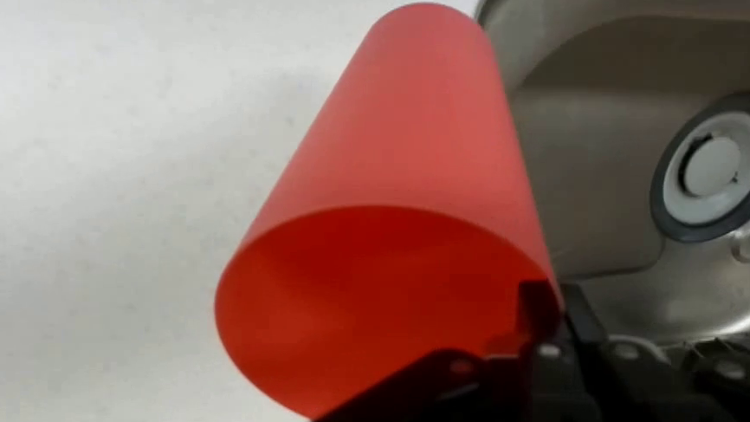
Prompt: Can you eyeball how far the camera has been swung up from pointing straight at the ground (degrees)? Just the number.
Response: 28

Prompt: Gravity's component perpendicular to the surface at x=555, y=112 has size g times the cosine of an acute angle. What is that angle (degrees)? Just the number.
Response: 4

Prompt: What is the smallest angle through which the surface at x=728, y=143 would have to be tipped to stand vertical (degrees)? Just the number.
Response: 89

